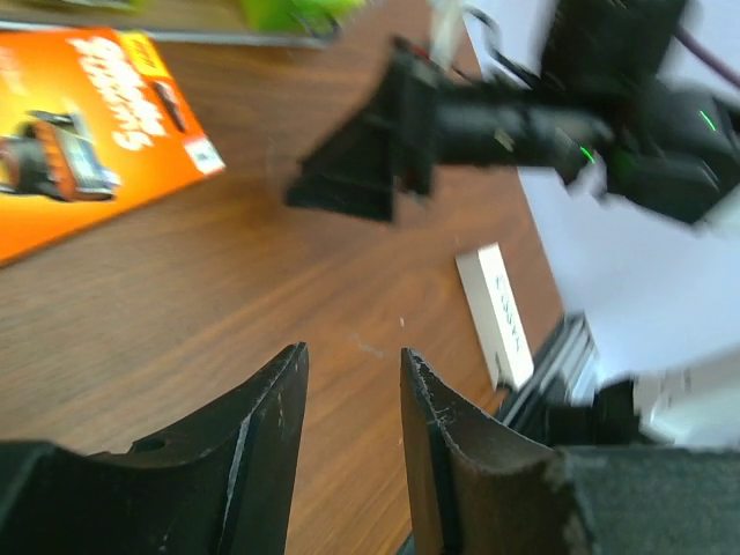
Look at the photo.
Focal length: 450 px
<question>Tell me the distance from the viewpoint to the orange box at (101, 133).
1) 24.8 cm
2) 50.8 cm</question>
<answer>1</answer>
<question>Compute the norm of the vector from the white box at (481, 268) to the orange box at (101, 133).
1) 40.0 cm
2) 11.0 cm
3) 5.8 cm
4) 21.0 cm</question>
<answer>1</answer>
<question>How long is the white box at (481, 268), as best you can tell?
1) 29.5 cm
2) 5.6 cm
3) 9.7 cm
4) 17.0 cm</question>
<answer>4</answer>
<question>In this image, is the white box at (481, 268) narrower than 10 cm?
1) Yes
2) No</question>
<answer>1</answer>
<question>depth of the white box at (481, 268)
1) 30.7 cm
2) 91.6 cm
3) 53.0 cm
4) 158.3 cm</question>
<answer>3</answer>
